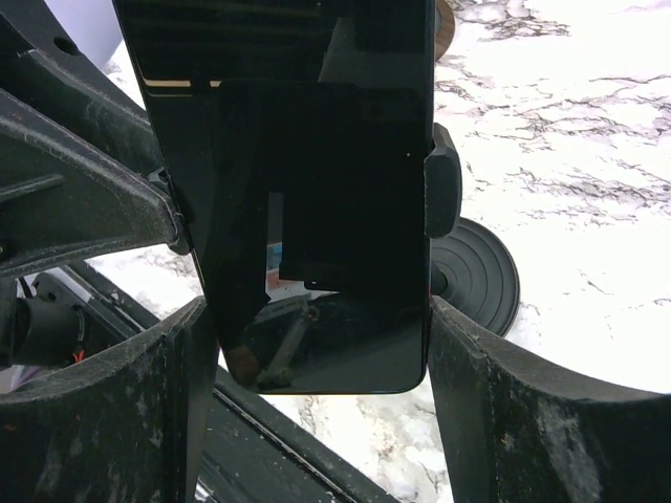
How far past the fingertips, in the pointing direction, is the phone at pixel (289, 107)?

0.6 centimeters

